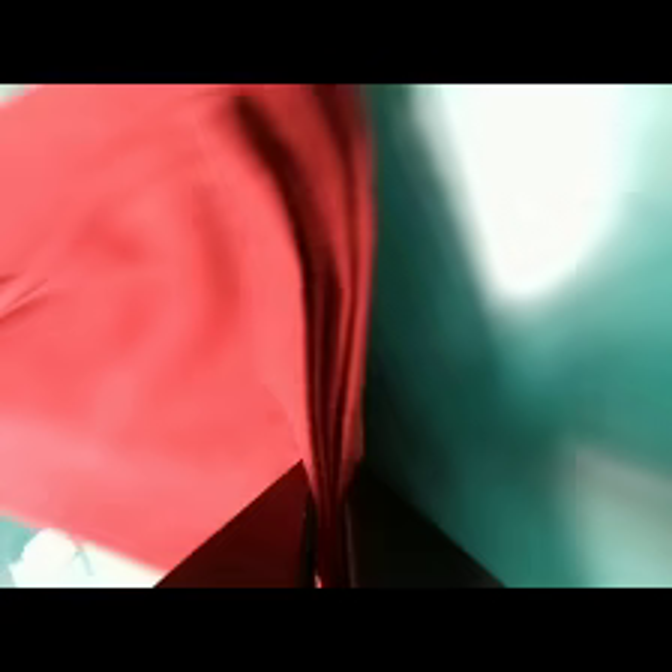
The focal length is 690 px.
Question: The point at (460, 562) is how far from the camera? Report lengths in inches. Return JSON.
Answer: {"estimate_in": 4.4}

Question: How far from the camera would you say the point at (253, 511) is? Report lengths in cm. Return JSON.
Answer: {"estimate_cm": 13.3}

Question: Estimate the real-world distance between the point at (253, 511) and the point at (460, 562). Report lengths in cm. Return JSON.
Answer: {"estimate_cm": 4.1}

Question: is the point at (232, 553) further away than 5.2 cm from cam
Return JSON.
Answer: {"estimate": true}

